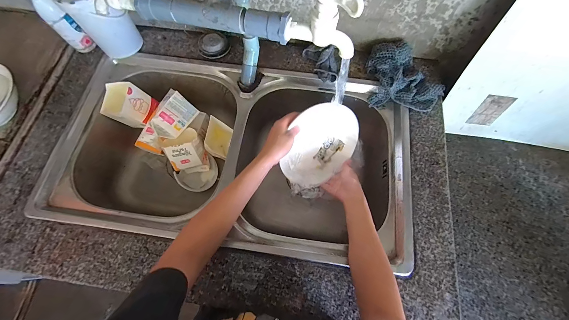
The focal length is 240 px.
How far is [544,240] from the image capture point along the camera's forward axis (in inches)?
21.69

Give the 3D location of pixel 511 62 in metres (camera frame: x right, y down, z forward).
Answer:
(0.453, -0.196, 0.479)

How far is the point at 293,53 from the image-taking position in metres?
0.599

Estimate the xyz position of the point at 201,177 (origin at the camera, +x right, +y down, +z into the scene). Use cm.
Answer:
(-22.4, 4.7, 64.6)

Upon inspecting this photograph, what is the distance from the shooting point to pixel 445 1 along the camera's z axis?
1.519 ft

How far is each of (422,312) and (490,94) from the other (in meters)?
0.484

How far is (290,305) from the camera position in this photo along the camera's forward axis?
0.413 m

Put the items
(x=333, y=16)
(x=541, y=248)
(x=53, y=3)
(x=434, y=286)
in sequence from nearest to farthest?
(x=333, y=16), (x=434, y=286), (x=53, y=3), (x=541, y=248)

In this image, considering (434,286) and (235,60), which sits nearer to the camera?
(434,286)

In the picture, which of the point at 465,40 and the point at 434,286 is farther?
the point at 465,40

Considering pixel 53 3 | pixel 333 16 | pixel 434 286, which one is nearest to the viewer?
pixel 333 16

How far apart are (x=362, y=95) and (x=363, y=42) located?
0.131 m

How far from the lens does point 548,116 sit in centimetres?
55.7

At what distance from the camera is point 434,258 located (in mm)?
440

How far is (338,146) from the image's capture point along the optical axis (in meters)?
0.578

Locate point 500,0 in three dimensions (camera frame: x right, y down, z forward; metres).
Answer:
(0.400, -0.296, 0.444)

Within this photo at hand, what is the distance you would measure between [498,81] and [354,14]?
46.1cm

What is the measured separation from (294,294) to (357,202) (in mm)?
202

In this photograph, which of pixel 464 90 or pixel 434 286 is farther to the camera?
pixel 464 90

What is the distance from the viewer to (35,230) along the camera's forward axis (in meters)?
0.451

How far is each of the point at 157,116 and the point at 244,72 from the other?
22.3cm

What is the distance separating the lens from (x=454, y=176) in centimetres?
60.6

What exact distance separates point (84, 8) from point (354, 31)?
562mm
